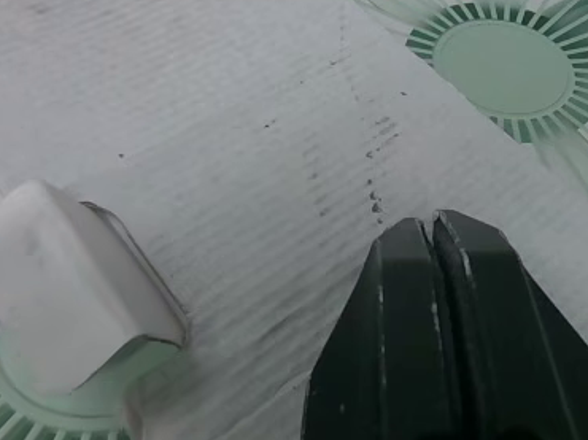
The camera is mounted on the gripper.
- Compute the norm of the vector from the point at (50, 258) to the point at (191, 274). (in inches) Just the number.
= 0.8
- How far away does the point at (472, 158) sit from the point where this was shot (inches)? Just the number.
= 4.5
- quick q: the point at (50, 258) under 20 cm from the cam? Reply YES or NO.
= YES
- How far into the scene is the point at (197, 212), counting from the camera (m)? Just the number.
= 0.110
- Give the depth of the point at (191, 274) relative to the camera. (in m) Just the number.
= 0.103
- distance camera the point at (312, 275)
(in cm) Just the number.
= 10.2
